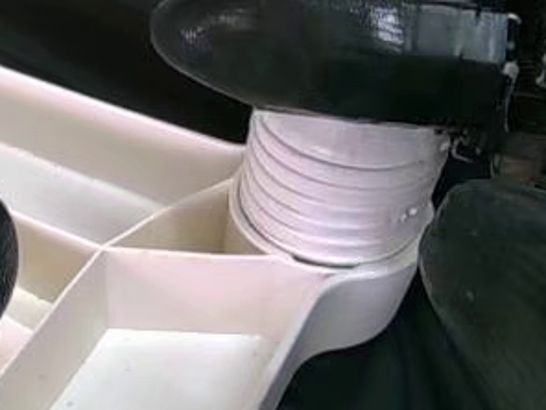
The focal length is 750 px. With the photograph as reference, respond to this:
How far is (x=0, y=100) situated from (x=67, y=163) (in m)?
0.030

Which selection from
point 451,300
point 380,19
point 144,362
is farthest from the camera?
point 144,362

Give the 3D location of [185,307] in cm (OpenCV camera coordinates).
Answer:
(-2.2, 2.5, 18.7)

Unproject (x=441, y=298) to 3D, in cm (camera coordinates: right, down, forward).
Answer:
(2.1, 1.2, 10.2)

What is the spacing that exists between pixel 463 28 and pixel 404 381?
98 mm

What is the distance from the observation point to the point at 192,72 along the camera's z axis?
15.3 cm

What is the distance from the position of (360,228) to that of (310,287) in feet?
0.063

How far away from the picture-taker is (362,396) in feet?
0.650

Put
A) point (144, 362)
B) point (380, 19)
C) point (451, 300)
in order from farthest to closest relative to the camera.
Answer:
point (144, 362), point (380, 19), point (451, 300)

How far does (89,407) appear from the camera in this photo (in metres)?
0.169

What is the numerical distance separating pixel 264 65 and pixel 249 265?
0.059 meters

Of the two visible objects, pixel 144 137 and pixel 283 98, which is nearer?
pixel 283 98

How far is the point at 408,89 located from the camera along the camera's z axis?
0.145 meters

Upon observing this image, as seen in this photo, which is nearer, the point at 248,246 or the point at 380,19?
the point at 380,19

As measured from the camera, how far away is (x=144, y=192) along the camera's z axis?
223 mm

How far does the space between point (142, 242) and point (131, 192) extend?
0.032m

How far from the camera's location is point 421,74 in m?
0.143

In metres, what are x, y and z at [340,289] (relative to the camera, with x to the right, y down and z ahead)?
(0.016, 0.021, 0.193)

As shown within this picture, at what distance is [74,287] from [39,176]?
0.064 meters

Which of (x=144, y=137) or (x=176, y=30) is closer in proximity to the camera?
(x=176, y=30)

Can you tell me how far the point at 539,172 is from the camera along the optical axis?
0.541 ft

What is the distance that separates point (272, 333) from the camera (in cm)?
19.0

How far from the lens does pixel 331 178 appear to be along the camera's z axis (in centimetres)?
17.5
